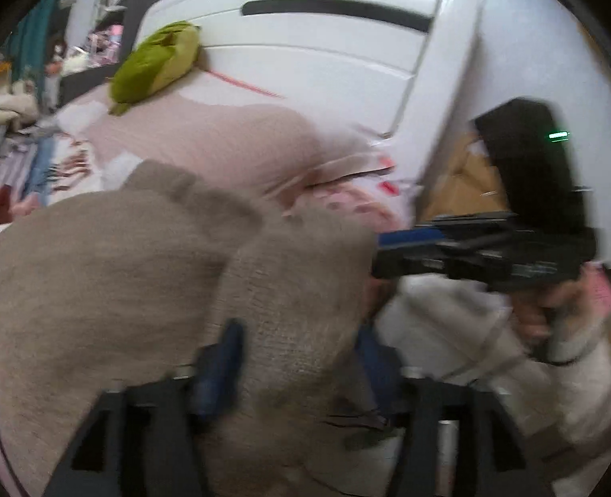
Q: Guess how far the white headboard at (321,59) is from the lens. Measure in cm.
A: 45.0 cm
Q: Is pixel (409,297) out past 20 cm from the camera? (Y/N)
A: Y
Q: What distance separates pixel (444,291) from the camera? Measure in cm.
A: 28.4 cm
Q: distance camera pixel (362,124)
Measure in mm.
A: 468 mm
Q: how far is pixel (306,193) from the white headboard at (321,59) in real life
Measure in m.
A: 0.373 m
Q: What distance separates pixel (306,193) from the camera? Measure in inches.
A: 14.3 in
